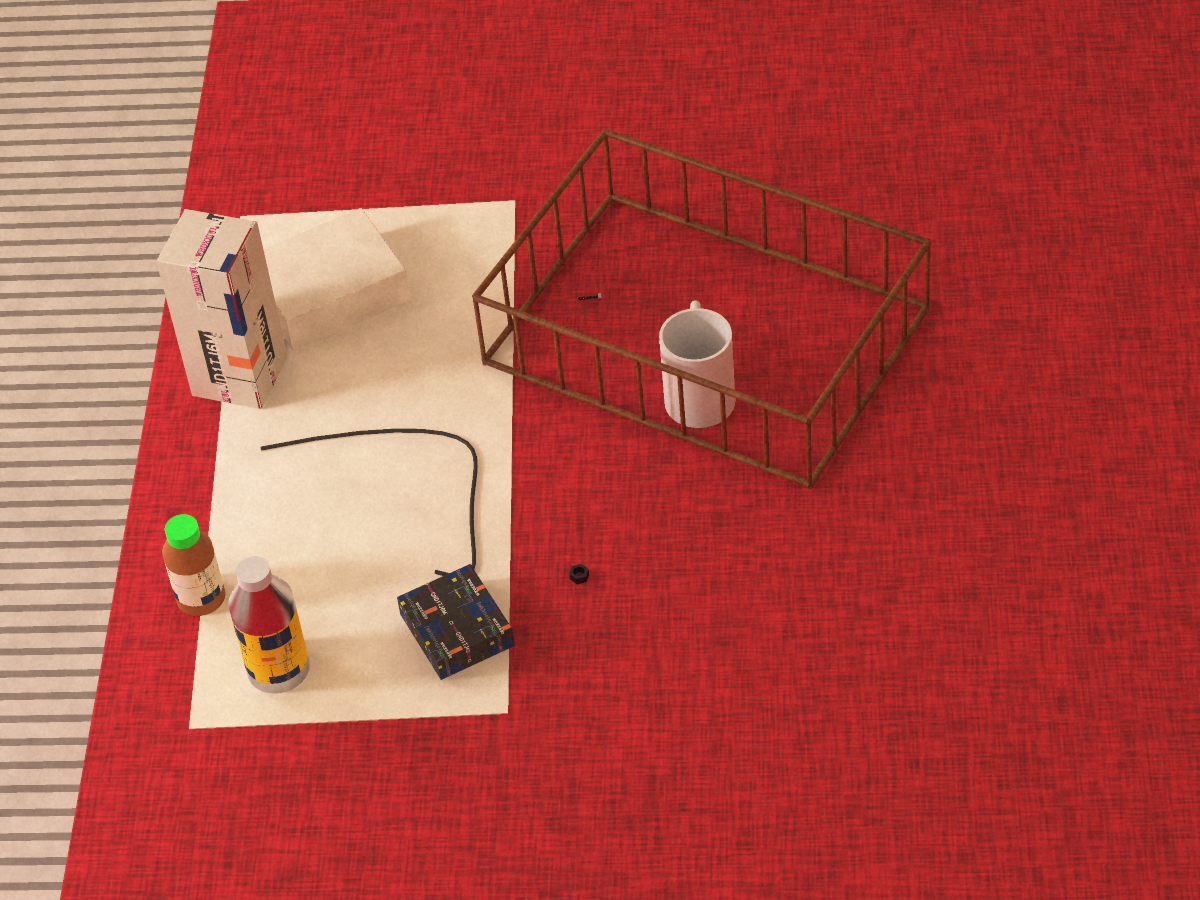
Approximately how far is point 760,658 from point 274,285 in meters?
0.654

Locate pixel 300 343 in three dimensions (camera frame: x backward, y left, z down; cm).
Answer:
(-292.0, 29.9, -10.6)

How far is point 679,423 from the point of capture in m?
2.824

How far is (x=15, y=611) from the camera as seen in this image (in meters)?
3.839

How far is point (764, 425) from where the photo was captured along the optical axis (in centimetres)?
272.3

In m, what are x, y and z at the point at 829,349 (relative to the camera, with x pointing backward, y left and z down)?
(-2.875, -0.226, -0.099)

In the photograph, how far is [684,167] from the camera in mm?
2931

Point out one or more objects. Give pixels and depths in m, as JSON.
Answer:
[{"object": "mug", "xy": [701, 356], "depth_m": 2.838}, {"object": "nut", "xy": [579, 570], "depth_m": 2.713}]

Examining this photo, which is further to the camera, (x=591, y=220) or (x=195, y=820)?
(x=591, y=220)

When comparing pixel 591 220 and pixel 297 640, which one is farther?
pixel 591 220

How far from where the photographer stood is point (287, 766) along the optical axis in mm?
2596

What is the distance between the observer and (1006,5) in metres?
3.185

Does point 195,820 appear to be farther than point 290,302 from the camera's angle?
No

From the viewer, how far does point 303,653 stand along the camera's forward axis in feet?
8.656

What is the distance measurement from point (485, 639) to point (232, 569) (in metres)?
0.272

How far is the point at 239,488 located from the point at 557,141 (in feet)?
1.811

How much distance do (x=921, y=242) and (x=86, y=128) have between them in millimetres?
1970

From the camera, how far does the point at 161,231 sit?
428.3cm
